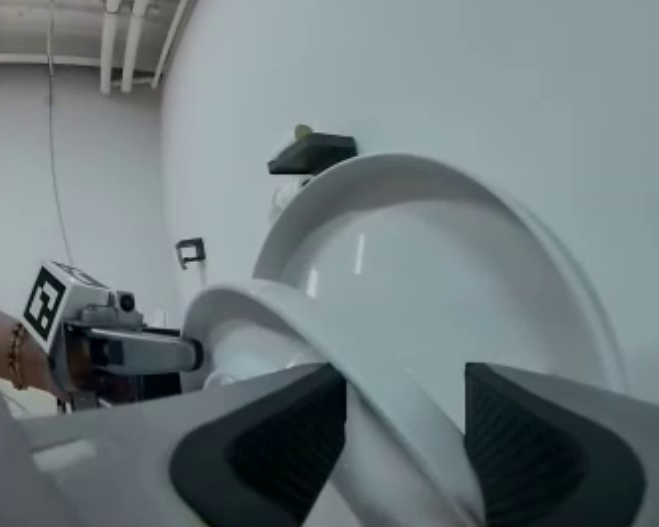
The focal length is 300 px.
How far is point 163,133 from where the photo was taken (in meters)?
2.10

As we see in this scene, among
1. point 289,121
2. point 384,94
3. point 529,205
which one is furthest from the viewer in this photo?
point 289,121

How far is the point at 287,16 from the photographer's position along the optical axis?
627 millimetres

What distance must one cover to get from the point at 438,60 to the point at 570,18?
0.19 metres

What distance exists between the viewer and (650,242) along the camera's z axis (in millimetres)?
188

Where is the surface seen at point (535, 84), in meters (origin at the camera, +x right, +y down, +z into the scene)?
(0.225, -0.203, 0.247)

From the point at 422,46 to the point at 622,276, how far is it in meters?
0.41

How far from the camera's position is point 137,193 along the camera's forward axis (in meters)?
2.19

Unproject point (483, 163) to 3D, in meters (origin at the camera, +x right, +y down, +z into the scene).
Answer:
(0.187, -0.123, 0.321)

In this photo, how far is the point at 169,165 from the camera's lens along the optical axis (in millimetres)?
1937

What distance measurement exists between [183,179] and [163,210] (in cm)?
84.3

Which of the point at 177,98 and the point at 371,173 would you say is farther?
the point at 177,98

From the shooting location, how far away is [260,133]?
79.0 cm

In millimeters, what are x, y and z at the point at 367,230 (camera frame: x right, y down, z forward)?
(31, -27, 252)

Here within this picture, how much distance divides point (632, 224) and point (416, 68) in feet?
1.17

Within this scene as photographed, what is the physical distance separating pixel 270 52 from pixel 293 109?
0.789 feet

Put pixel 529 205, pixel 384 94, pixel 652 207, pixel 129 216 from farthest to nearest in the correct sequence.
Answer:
pixel 129 216
pixel 384 94
pixel 529 205
pixel 652 207

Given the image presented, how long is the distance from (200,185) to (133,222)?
1.25 metres

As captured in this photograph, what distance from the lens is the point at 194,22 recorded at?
54.56 inches

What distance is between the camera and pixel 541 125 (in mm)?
254

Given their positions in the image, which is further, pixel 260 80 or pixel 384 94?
pixel 260 80

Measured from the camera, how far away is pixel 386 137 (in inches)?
17.33
